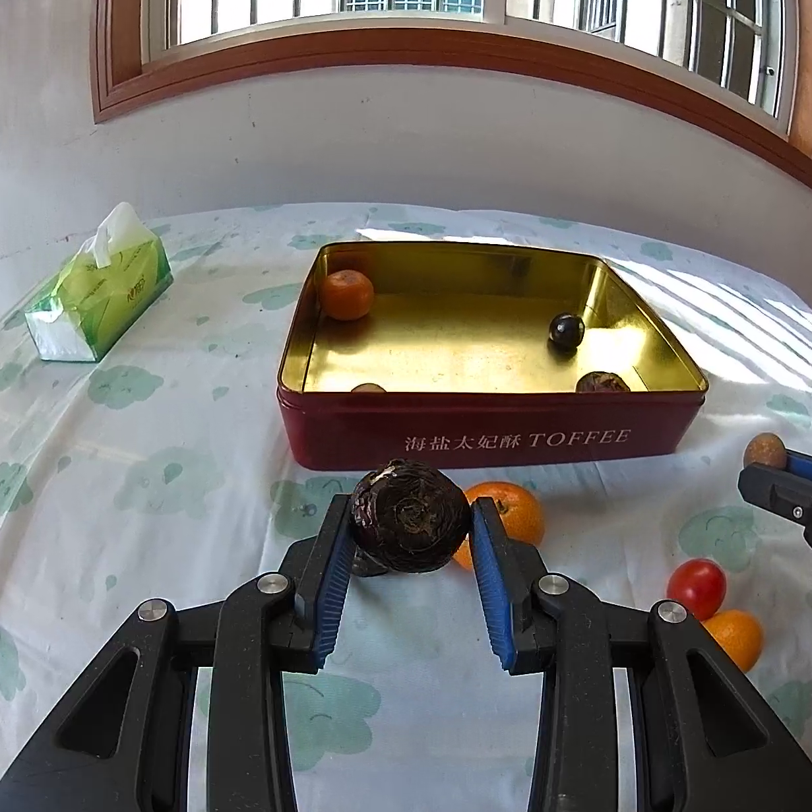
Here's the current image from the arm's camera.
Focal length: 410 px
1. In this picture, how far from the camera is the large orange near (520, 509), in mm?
About 154 millimeters.
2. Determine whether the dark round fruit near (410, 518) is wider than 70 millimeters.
Nope
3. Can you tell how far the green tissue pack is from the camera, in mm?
Somewhere near 235 millimeters.
